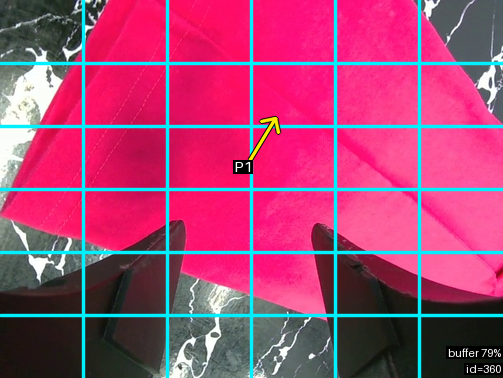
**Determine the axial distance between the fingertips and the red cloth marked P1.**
I'd say 6.2 cm.

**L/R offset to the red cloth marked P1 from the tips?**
1.4 cm right to line up with the red cloth marked P1.

